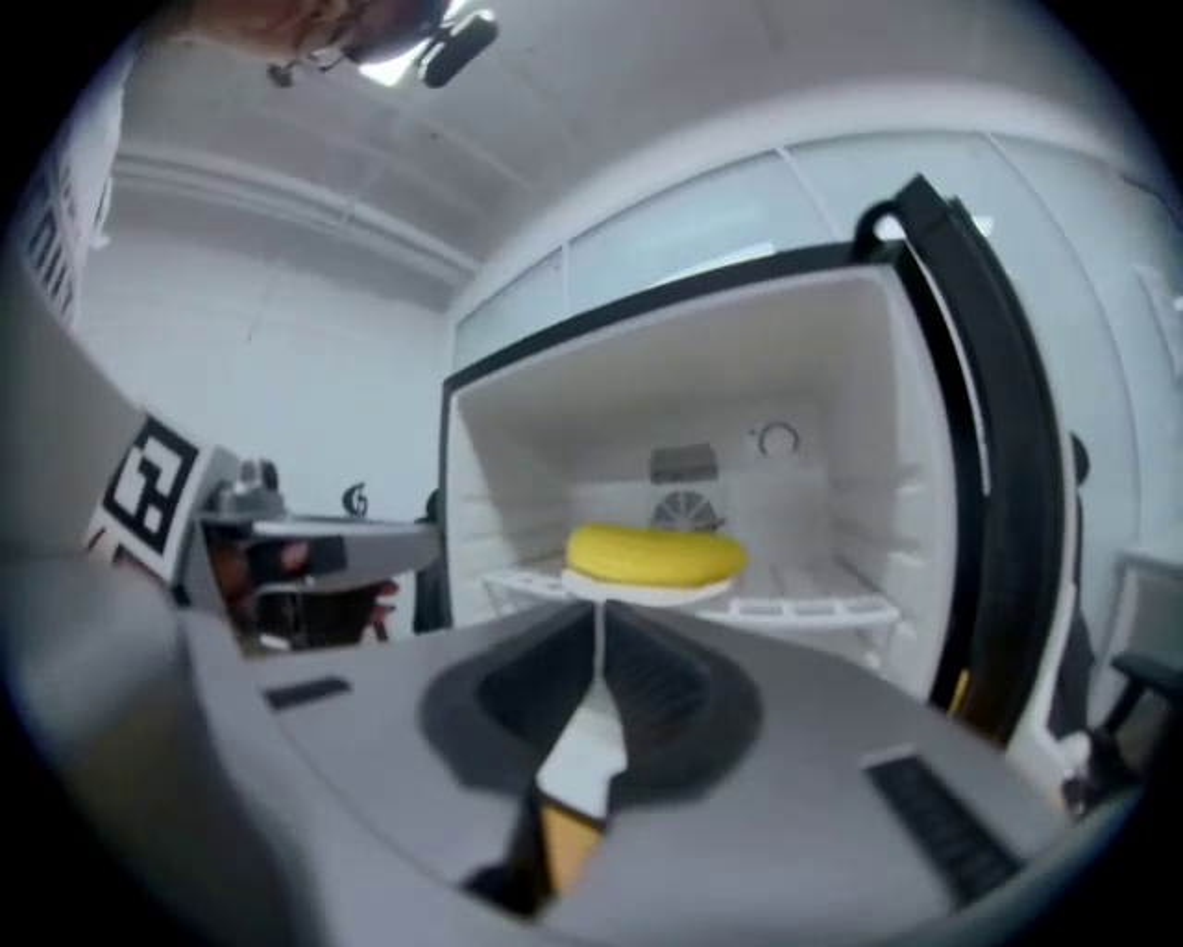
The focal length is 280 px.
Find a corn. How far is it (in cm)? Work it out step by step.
Location: (610, 553)
Opposite edges: (568, 549), (743, 567)
Span in the image = sqrt((743 - 568)^2 + (567 - 549)^2) = 176 px
Physical span: about 13.8 cm
Depth = focal length * physical span / span in the image = 280 * 13.8 / 176 = 22.0 cm
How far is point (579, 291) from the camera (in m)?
1.10
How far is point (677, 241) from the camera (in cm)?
83.9
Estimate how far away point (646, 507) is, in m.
0.37
